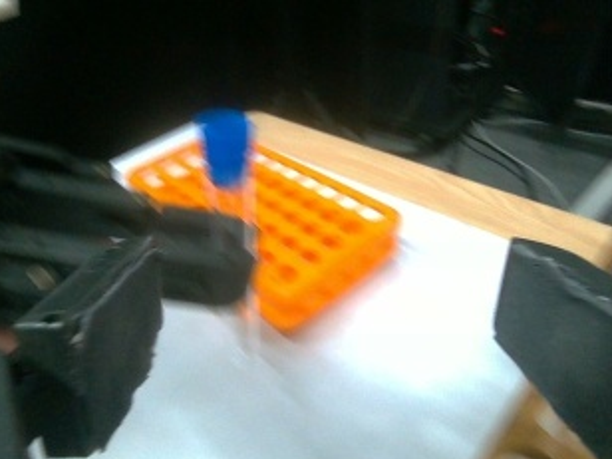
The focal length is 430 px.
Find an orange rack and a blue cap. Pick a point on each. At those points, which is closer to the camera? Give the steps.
Orange rack: at (328, 229), depth ≈ 31.8 cm
Blue cap: at (223, 124), depth ≈ 12.3 cm
Comparison: 12.3 < 31.8
Answer: blue cap
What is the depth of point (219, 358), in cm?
29.8
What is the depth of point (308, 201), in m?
0.35
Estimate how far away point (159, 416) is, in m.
0.27
